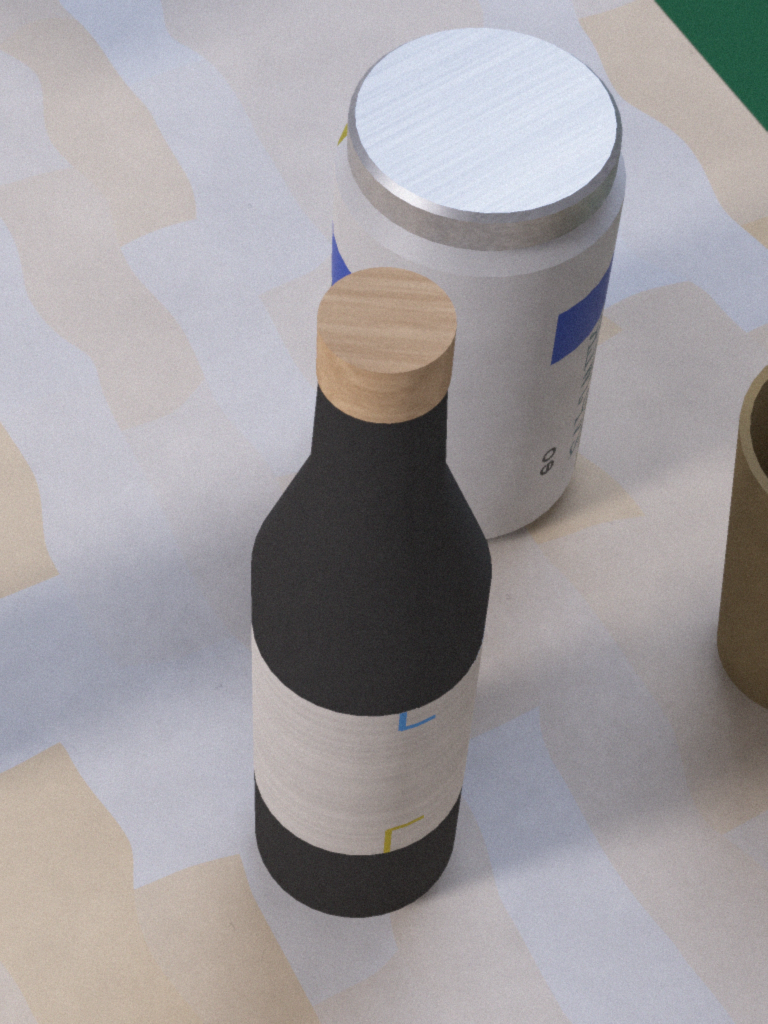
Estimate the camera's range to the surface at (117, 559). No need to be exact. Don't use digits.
Seven hundred thirteen millimetres
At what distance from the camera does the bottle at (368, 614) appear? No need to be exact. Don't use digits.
Five hundred twenty-two millimetres
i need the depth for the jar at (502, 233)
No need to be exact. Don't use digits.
Six hundred two millimetres
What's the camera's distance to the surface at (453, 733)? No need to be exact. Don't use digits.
Five hundred seventy-eight millimetres
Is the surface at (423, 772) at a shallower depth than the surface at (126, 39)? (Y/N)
Y
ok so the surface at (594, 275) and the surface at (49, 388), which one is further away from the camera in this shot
The surface at (49, 388)
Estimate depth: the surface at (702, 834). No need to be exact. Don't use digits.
Six hundred sixty-three millimetres
